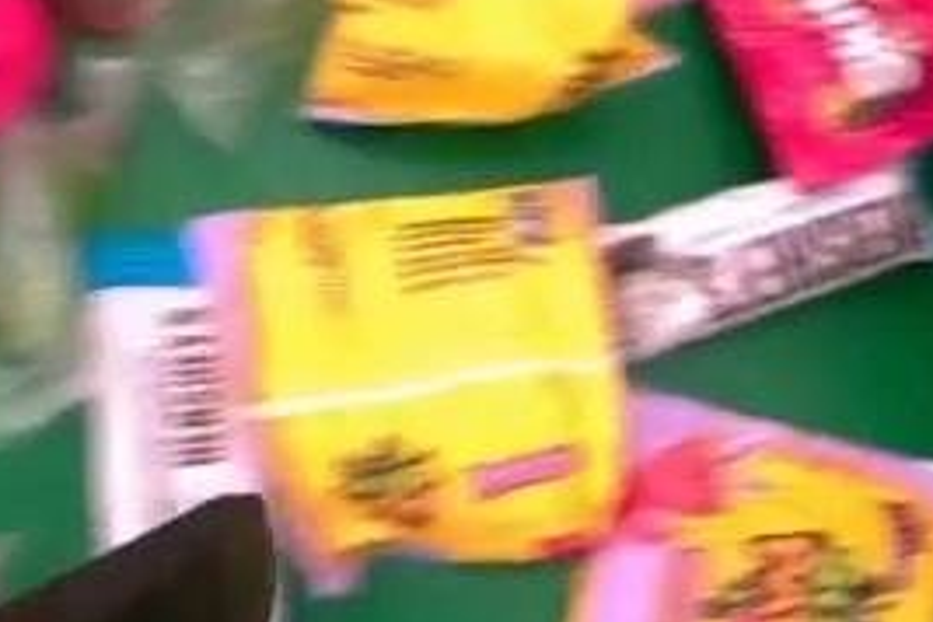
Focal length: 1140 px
gripper aperture needed for the flat yellow packet?
approximately 7 centimeters
I'd like the distance from the camera to the flat yellow packet.
approximately 22 centimeters
